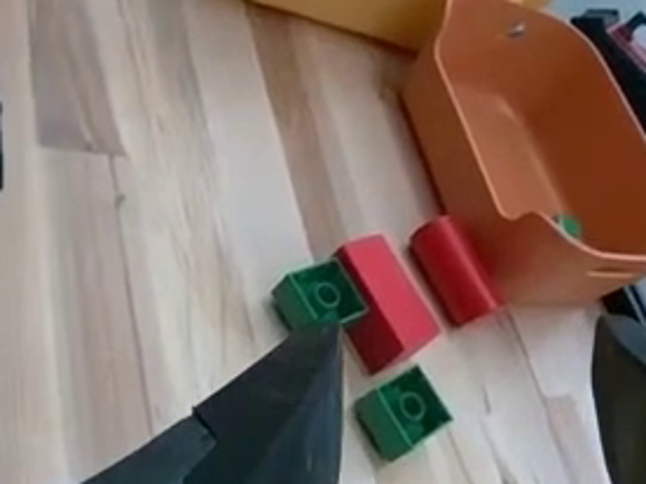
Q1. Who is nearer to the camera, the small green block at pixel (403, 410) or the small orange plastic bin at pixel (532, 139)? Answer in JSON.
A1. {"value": "small green block"}

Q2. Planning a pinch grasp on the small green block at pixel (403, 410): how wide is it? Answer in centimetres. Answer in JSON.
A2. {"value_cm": 3.8}

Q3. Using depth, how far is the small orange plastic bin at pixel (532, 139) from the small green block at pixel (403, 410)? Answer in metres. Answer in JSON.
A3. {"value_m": 0.292}

